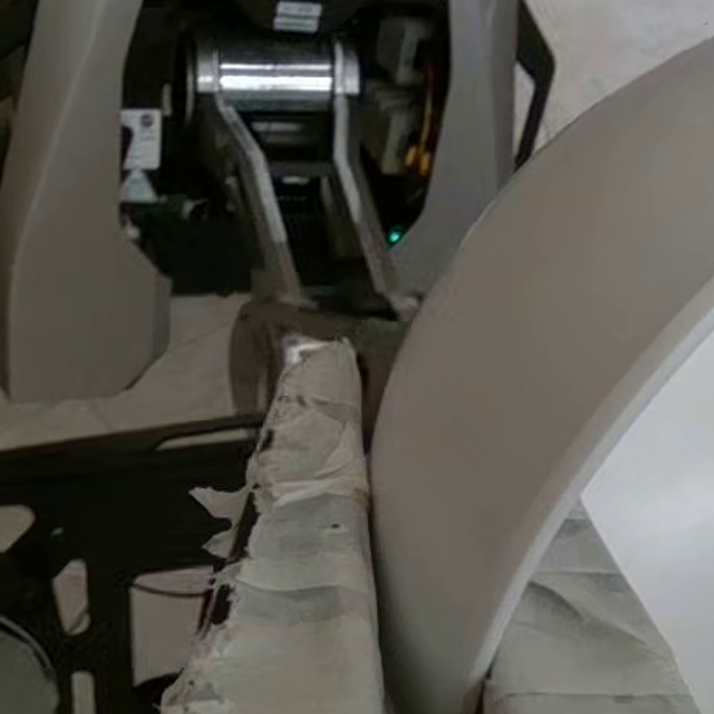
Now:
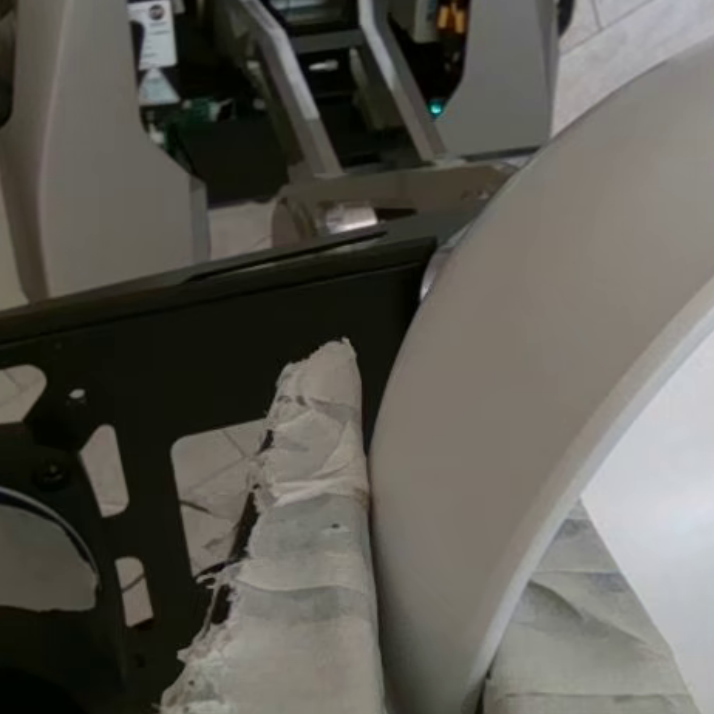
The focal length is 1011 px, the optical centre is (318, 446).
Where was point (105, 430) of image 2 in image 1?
[77, 563]
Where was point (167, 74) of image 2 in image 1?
[149, 176]
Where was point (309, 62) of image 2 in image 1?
[282, 183]
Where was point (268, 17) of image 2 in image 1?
[249, 139]
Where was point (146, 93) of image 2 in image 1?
[127, 191]
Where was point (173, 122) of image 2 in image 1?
[148, 214]
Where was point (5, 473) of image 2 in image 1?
out of view
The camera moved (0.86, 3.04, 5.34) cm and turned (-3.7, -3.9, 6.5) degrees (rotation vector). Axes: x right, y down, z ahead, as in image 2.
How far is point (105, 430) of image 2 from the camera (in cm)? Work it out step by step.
Same point in image 1: (77, 563)
Lens distortion: small
Corrected for the turn = (77, 563) rotated by (3.7, 3.9, -6.5) degrees = (161, 518)
Shift in y = 518 − 430 = 88 px
Pixels from centre = 518 − 446 = 72 px
Depth = (focal length × move down − pixels from centre × move ahead) / shift = (1011 × 3.04 − 72 × 5.34) / 88 = (3073.44 − 384.48) / 88 = 2688.96 / 88 = 30.6 cm
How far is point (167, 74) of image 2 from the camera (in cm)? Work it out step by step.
Same point in image 1: (149, 176)
Lens distortion: small
Corrected for the turn = (149, 176) rotated by (3.7, 3.9, -6.5) degrees = (183, 125)
Shift in y = 125 − 74 = 51 px
Pixels from centre = 125 − 446 = -321 px
Depth = (focal length × move down − pixels from centre × move ahead) / shift = (1011 × 3.04 − (-321) × 5.34) / 51 = (3073.44 − (-1714.14)) / 51 = 4787.58 / 51 = 93.9 cm
